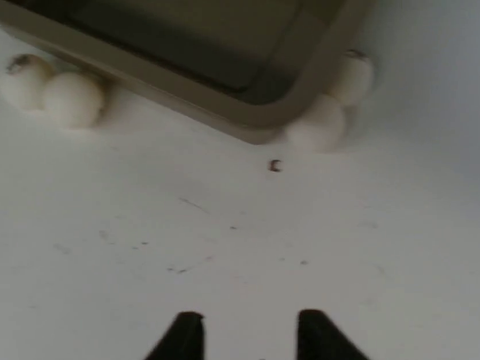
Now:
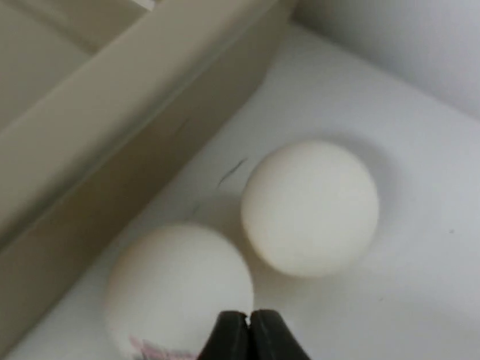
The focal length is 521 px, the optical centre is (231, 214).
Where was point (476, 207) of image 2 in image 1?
[454, 30]
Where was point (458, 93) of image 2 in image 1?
out of view
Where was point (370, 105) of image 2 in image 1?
out of view
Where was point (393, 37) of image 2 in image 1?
out of view
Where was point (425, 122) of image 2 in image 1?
out of view
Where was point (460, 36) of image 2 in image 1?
out of view
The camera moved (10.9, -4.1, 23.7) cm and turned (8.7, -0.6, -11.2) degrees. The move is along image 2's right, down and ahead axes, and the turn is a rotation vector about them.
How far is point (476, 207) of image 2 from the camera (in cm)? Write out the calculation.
Same point in image 1: (454, 30)
Lens distortion: small
Corrected for the turn = (454, 30) rotated by (-8.7, 0.6, 11.2) degrees = (476, 159)
Parallax in y = 159 − 207 = -48 px
Pixels from centre = 159 − 214 = -55 px
Depth = (focal length × move down − pixels from centre × move ahead) / parallax = (521 × (-4.1) − (-55) × 23.7) / (-48) = (-2136.1 − (-1303.5)) / (-48) = -832.6 / (-48) = 17.3 cm
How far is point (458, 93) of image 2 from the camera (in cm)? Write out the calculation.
Same point in image 1: out of view, so can't triangulate
Estimated depth ≈ 20.5 cm
